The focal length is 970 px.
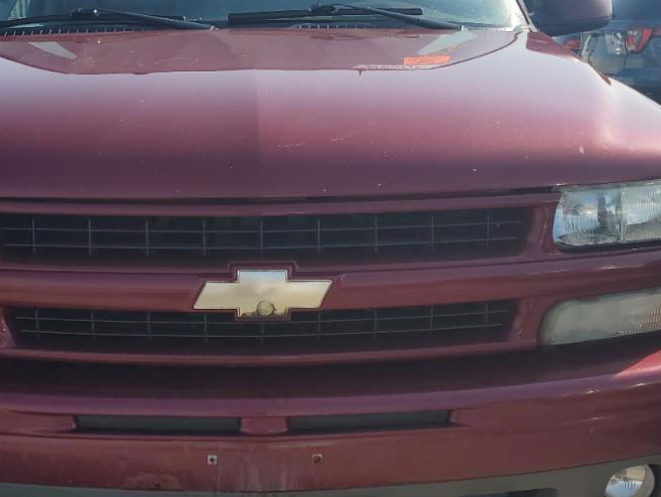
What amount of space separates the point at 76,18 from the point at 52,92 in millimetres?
818

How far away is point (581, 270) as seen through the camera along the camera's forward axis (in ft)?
6.80

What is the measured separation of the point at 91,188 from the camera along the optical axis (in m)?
1.89

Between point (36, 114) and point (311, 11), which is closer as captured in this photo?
point (36, 114)

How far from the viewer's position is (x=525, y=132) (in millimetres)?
2091

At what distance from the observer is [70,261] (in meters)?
1.96

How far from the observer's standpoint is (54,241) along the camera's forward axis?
1967 mm

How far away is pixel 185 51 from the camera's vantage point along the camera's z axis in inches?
99.7

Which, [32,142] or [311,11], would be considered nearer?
[32,142]

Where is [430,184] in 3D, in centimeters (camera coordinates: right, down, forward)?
(20, -13, 195)

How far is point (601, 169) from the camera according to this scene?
208cm

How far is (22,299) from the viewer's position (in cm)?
194

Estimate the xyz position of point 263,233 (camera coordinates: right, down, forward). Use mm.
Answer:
(-136, -30, 1946)

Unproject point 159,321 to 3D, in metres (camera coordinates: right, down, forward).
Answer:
(-0.36, 0.15, 1.99)

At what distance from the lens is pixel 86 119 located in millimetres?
2038

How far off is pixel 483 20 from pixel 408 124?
1.16 meters

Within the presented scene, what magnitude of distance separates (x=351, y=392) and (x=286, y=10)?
1.43m

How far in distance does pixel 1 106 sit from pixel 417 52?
3.62 ft

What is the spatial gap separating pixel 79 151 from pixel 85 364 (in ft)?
1.48

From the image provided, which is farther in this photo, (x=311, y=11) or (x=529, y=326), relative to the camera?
(x=311, y=11)

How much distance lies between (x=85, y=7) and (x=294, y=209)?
158 centimetres
